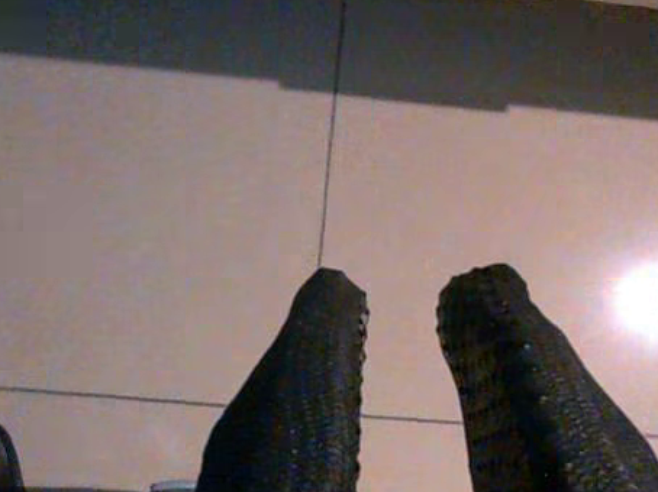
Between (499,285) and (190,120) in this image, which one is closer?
(499,285)

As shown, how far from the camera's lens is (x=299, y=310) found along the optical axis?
0.281ft

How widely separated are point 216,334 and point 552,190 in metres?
0.429

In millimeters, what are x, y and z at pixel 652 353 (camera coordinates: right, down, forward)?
(377, 126, 649)

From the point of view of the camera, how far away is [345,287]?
9.4 cm

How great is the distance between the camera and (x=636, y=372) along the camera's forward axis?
0.645 meters

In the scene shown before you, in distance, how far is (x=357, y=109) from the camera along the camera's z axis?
2.318ft

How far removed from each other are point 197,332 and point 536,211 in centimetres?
41.6

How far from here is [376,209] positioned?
67.9 centimetres

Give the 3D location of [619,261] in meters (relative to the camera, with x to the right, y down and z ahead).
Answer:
(0.348, 0.018, 0.672)

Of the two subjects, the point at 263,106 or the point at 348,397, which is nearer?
the point at 348,397

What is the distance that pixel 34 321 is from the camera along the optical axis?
65.1 centimetres

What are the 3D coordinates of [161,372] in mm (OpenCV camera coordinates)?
(-178, 136, 636)

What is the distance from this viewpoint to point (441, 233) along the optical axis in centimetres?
67.2

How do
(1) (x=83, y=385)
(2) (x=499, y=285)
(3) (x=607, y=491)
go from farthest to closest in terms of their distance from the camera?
(1) (x=83, y=385)
(2) (x=499, y=285)
(3) (x=607, y=491)

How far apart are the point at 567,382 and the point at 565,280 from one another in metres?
0.651

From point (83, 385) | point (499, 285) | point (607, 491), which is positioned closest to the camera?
point (607, 491)

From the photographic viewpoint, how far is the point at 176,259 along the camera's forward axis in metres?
0.668

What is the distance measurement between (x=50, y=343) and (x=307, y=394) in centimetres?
65.6

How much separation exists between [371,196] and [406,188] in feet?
0.139

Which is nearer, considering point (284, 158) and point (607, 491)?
point (607, 491)

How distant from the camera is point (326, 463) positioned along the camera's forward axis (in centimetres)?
6.1

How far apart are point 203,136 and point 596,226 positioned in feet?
1.586
